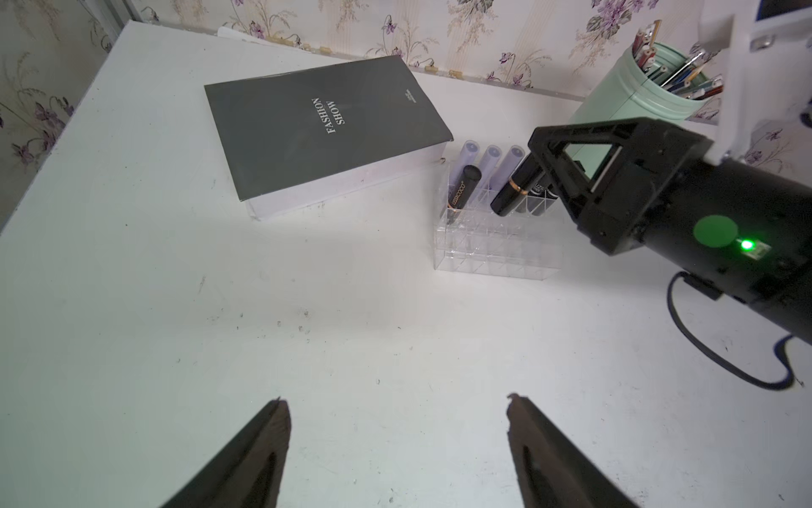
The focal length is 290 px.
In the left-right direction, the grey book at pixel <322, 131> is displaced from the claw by 9.4 cm left.
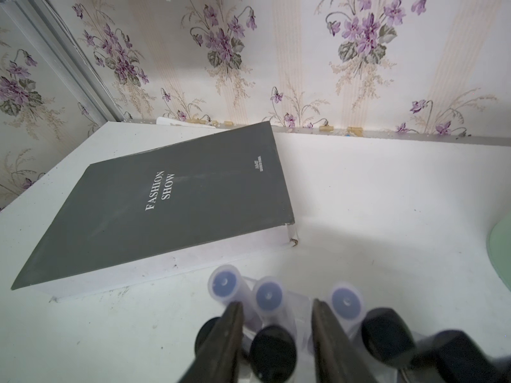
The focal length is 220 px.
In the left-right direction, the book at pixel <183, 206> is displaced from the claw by 9.9 cm left.
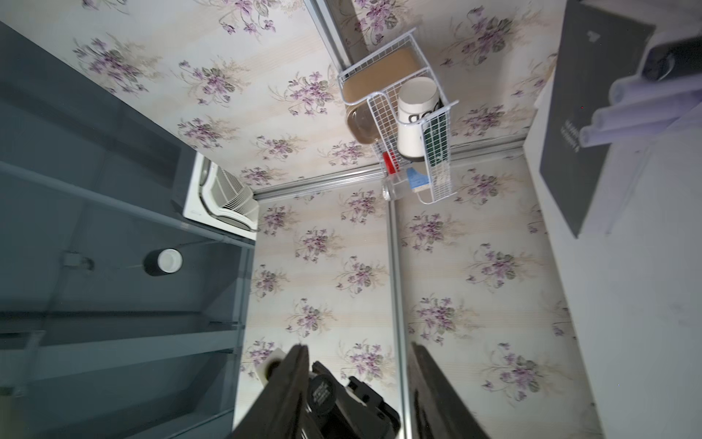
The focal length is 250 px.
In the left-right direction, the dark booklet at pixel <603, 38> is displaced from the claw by 27.7 cm right.
